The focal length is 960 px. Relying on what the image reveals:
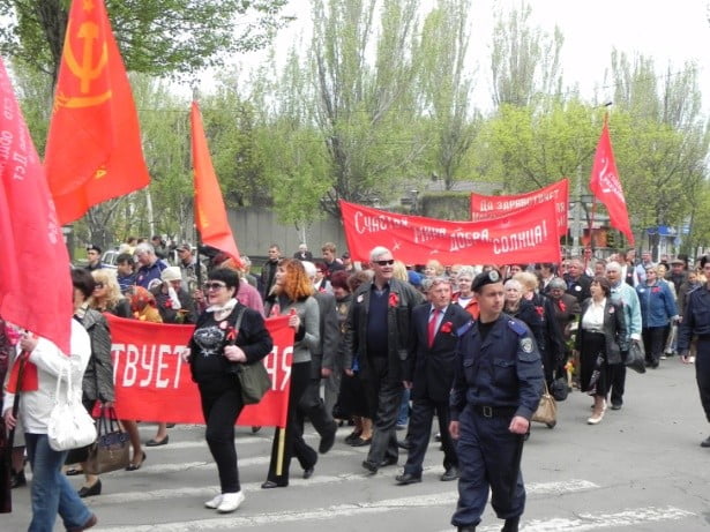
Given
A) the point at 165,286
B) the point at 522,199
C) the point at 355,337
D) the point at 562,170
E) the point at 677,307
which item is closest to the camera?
the point at 355,337

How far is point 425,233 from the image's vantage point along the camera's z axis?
39.8 ft

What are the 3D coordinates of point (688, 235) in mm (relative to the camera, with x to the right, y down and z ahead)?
(18167, -1634, 52000)

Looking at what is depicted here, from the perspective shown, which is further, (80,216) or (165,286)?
(165,286)

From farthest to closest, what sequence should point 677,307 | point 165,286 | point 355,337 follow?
point 677,307
point 165,286
point 355,337

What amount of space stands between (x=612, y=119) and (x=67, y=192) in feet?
109

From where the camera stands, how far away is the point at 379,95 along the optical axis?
3556cm

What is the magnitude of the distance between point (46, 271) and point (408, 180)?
3620cm

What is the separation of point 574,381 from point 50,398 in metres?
7.73

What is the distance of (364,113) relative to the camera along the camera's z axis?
34969 mm

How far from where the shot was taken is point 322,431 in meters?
8.40

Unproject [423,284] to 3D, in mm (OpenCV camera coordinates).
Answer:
(773, 210, 10836)

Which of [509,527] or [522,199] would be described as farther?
[522,199]

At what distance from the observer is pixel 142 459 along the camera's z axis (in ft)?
27.4

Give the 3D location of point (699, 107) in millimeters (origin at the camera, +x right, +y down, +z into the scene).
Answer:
(16188, -7442, 44938)

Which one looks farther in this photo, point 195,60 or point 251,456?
point 195,60

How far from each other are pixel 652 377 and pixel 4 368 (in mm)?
11034

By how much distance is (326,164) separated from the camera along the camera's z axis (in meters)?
36.1

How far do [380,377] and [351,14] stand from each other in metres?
29.0

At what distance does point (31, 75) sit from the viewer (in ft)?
110

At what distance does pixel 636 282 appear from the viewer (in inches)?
739

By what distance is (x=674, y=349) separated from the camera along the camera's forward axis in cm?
1745

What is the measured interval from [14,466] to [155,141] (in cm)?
3398
